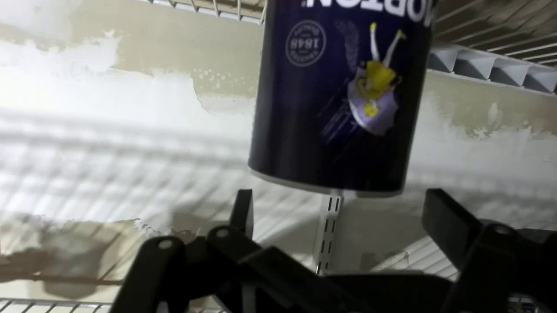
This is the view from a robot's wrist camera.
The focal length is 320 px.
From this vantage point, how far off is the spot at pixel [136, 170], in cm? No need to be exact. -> approx. 43cm
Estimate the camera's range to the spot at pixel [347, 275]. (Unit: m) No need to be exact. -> approx. 0.10m
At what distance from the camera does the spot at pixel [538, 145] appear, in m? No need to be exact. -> approx. 0.52m
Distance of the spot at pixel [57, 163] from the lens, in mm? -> approx. 412mm
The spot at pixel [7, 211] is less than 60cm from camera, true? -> yes
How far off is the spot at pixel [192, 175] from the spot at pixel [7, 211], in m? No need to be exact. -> approx. 0.24m
